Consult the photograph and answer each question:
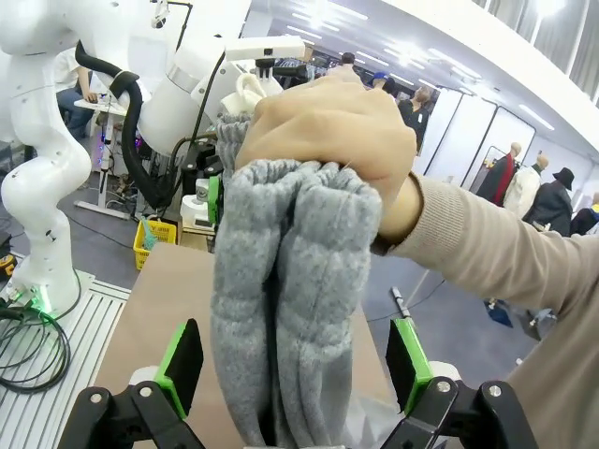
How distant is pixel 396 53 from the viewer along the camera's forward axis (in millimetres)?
5358

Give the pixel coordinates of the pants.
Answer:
(282,281)

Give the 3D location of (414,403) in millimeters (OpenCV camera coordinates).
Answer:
(36, 53, 93)

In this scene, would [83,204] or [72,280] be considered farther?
[83,204]

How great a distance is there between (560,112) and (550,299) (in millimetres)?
5094

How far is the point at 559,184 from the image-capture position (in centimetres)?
280.8

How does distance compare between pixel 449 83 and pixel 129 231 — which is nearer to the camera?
pixel 129 231

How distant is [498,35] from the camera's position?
3.34 meters

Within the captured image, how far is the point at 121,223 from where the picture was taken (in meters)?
2.23

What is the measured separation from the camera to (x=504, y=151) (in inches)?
185.49

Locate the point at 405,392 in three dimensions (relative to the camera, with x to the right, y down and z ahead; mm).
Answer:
(36, 54, 104)

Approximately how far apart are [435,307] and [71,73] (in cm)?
359.1

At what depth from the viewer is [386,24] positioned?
426.3 cm

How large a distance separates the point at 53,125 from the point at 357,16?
5156 millimetres

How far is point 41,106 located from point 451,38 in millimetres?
4647

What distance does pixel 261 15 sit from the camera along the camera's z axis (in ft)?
17.48

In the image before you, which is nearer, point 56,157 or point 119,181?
point 56,157

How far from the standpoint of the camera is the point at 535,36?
3.10m
